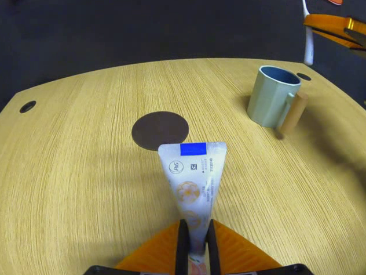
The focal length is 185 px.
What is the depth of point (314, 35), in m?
0.48
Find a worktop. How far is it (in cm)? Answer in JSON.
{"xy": [70, 174], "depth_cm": 25.9}
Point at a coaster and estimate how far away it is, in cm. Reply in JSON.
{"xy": [160, 130], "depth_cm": 34.2}
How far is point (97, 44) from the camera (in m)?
0.43
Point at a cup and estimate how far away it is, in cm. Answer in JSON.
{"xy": [270, 95], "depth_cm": 32.0}
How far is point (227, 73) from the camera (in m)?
0.52
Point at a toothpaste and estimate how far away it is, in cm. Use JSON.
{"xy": [195, 180], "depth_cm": 11.6}
